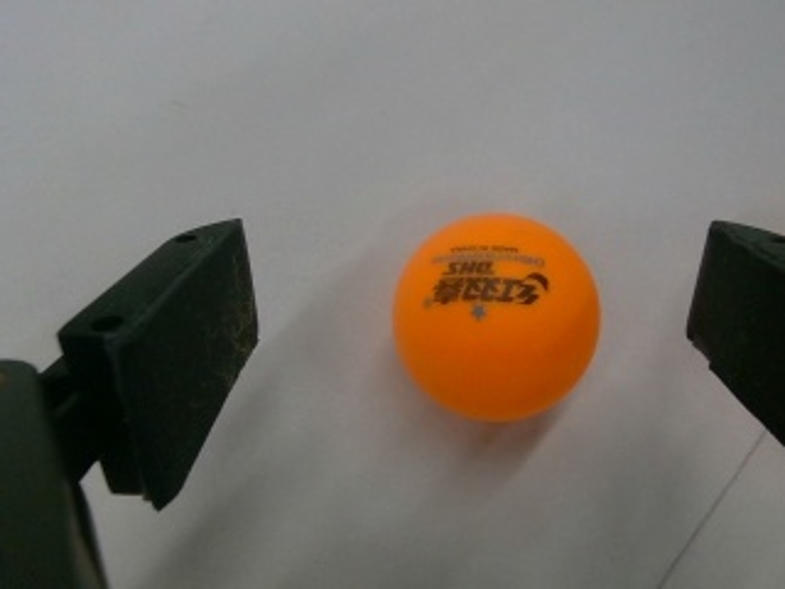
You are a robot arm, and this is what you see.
> Find the true width of the orange ping-pong ball near (x=496, y=317). Measure in centimetres.
3.6 centimeters
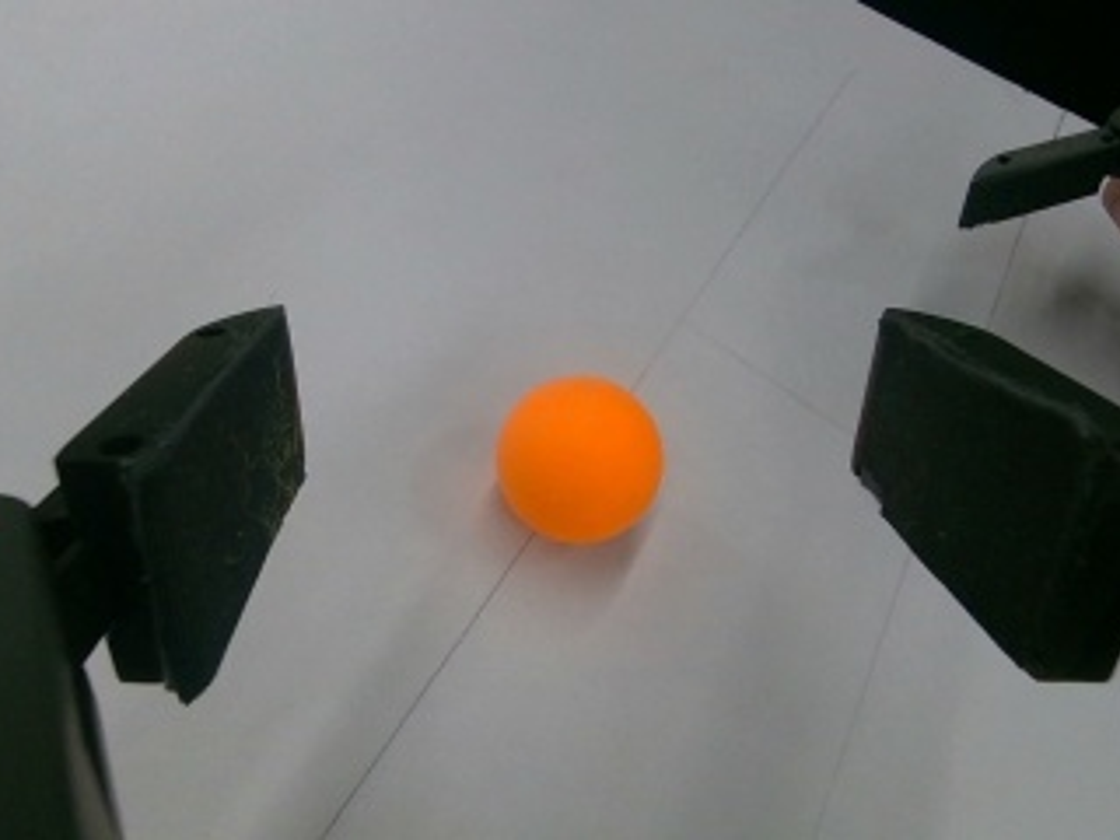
> Find the true width of the ball near (x=579, y=460). Measure in centimetres.
3.9 centimeters
